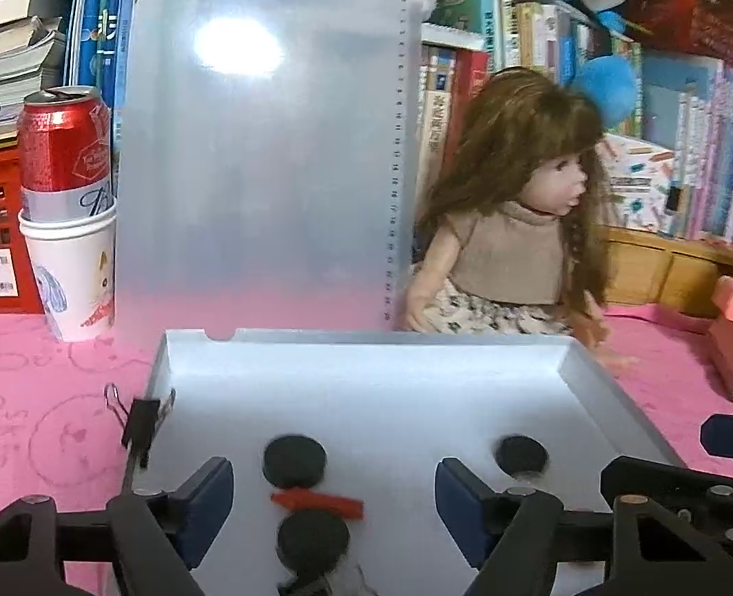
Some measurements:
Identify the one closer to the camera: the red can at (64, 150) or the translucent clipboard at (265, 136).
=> The red can is closest.
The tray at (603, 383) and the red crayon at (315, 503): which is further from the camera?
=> The tray is further away.
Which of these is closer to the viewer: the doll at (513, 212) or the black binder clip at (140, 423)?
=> The black binder clip is closer to the camera.
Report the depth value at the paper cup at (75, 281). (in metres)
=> Close to 0.322 m.
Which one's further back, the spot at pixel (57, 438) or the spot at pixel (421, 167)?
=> The spot at pixel (421, 167) sits farther back.
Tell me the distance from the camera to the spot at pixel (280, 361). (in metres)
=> Somewhere near 0.330 m.
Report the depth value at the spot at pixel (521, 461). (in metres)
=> Roughly 0.286 m from the viewpoint.
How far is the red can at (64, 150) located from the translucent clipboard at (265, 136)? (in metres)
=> The distance is about 0.145 m.
